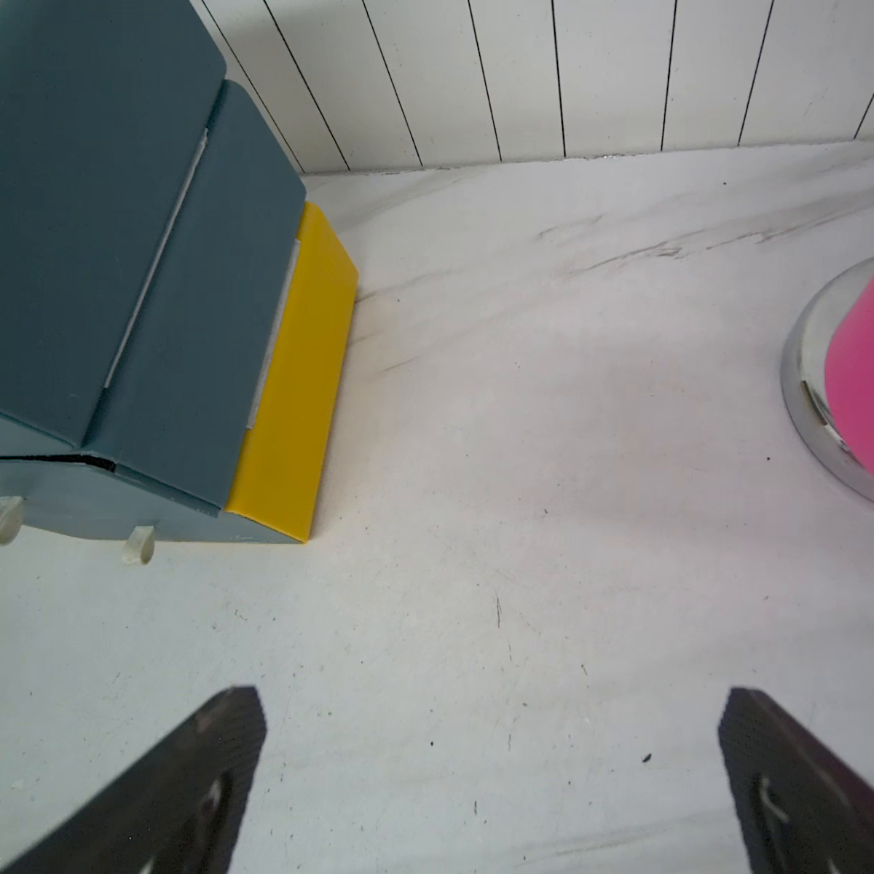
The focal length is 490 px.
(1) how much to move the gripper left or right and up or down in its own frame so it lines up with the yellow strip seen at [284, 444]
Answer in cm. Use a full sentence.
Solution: To center the yellow strip seen at [284, 444] on the tool axis, the gripper moves 12.3 cm left and 4.2 cm down.
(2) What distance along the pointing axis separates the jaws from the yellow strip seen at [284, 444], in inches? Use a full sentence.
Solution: Counting only the direction the gripper points, the yellow strip seen at [284, 444] is ahead of the jaw tips by 7.4 in.
